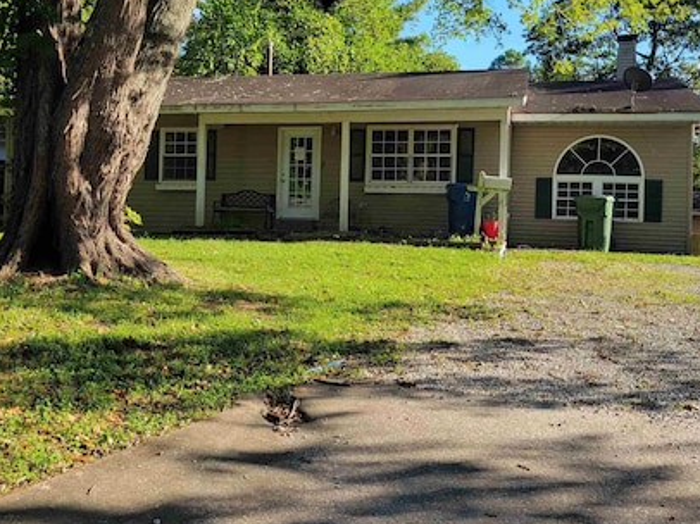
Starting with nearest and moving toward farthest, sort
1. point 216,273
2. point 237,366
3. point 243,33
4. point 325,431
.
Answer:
1. point 325,431
2. point 237,366
3. point 216,273
4. point 243,33

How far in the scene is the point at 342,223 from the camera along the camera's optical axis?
15.8m

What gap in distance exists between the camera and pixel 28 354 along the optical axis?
4.91 m

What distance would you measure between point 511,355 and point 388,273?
4257mm

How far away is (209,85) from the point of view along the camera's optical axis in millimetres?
18604

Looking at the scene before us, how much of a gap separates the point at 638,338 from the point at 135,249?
504 centimetres

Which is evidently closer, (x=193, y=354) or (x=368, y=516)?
(x=368, y=516)

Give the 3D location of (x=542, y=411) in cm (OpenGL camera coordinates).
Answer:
(113, -88, -441)

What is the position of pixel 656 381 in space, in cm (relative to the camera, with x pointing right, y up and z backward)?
(208, -81, -511)

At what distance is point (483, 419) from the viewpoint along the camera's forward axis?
4.25 meters

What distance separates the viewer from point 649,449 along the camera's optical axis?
384 centimetres

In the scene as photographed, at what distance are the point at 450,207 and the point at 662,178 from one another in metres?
4.87

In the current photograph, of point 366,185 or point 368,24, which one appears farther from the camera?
point 368,24

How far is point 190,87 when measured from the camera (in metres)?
18.6

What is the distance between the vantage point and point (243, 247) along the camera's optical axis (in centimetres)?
1221

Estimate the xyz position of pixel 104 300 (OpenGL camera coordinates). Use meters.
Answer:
(-2.22, -0.35, -6.58)

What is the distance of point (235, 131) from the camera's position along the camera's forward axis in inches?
691

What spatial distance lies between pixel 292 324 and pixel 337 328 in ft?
1.31

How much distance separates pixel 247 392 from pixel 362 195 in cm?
1242

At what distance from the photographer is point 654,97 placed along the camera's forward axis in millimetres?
16549

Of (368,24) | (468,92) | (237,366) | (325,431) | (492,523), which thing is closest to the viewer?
(492,523)

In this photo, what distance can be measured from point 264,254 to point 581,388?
697 centimetres
